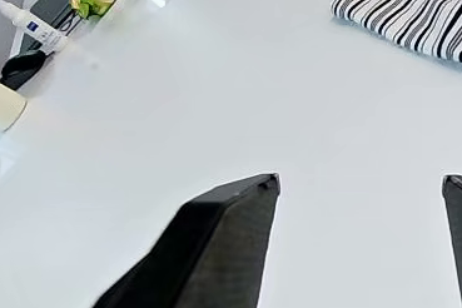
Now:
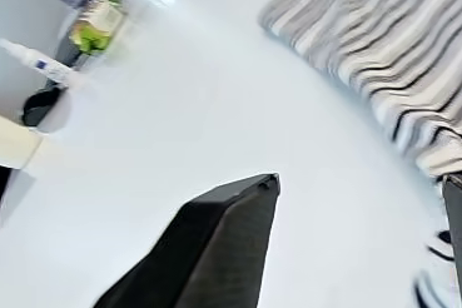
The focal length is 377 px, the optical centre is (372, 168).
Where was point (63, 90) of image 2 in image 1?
[49, 55]
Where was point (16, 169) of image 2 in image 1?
out of view
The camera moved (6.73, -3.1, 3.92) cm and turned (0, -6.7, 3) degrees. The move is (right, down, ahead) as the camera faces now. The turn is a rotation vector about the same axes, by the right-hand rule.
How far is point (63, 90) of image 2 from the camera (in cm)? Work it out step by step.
In image 1: (49, 55)
Lens distortion: small
With the camera's turn undone = (49, 55) rotated by (0, 6.7, -3) degrees = (114, 79)
Parallax in x = 114 - 63 = 51 px
Pixels from centre = 114 - 372 = -258 px
Depth = (focal length · move right - pixels from centre · move ahead) / parallax = (377 · 6.73 - (-258) · 3.92) / 51 = (2537.21 - (-1011.36)) / 51 = 3548.57 / 51 = 69.6 cm
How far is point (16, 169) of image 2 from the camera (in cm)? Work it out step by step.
In image 1: out of view, so can't triangulate
Estimated depth ≈ 63.6 cm
